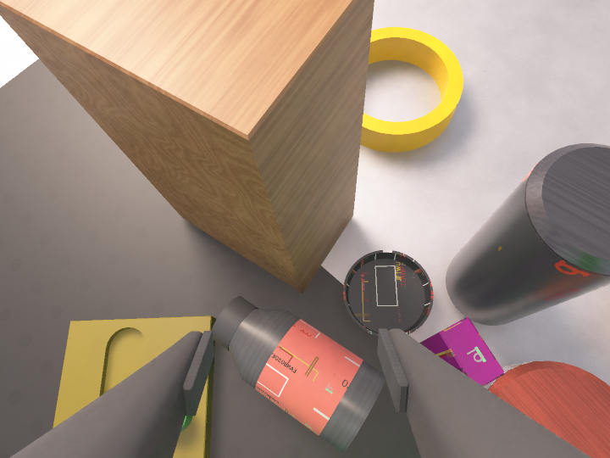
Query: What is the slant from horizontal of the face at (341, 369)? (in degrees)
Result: 30 deg
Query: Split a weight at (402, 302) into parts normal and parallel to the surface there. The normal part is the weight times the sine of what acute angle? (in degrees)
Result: 90 deg
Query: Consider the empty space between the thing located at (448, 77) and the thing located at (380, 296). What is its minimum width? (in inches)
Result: 3.2 in
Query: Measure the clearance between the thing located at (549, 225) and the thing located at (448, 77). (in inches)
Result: 3.3 in
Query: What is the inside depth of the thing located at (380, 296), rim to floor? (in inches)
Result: 0.3 in
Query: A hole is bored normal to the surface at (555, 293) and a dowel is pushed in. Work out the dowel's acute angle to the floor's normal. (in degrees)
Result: 90 deg
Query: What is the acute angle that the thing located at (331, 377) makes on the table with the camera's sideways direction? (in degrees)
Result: 33 deg
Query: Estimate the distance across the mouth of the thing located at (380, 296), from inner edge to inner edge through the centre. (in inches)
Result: 2.1 in
